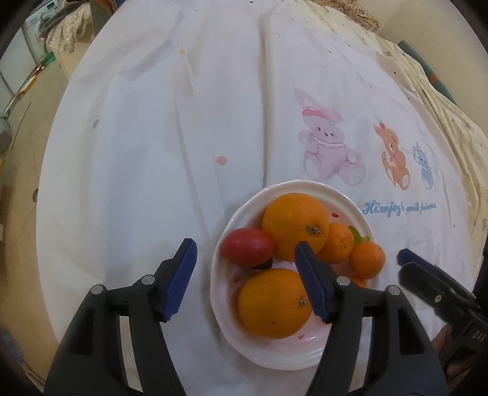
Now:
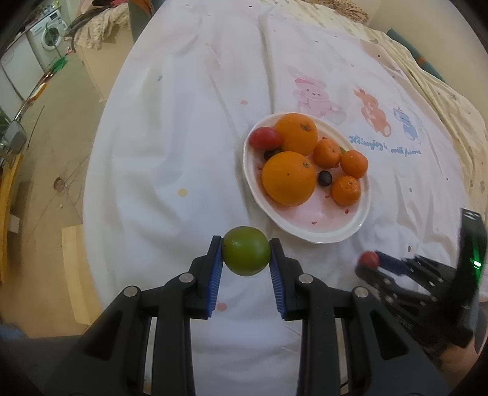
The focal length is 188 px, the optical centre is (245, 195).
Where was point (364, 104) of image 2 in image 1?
[385, 147]
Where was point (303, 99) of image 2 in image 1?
[312, 145]
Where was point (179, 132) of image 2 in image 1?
[119, 228]
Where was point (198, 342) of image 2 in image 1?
out of view
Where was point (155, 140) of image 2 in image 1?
[88, 244]
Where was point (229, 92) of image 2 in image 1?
[201, 141]
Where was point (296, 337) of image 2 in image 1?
out of view
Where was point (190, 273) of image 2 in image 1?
on the gripper
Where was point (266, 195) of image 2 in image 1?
[242, 322]
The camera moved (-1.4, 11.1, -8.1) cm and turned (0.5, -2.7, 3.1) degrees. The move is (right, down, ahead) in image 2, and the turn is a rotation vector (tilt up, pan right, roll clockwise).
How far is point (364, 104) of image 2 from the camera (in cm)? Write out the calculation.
In image 1: (385, 147)
Lens distortion: too large to triangulate
Estimated depth ≈ 33.9 cm
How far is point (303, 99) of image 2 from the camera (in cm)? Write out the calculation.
In image 1: (312, 145)
Lens distortion: too large to triangulate
Estimated depth ≈ 30.3 cm
